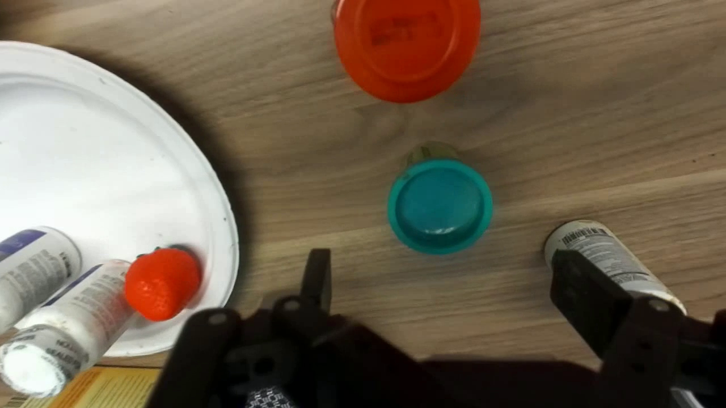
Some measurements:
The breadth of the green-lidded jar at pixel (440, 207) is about 5.1 cm.
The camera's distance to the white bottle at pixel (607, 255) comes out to 21.7 cm.
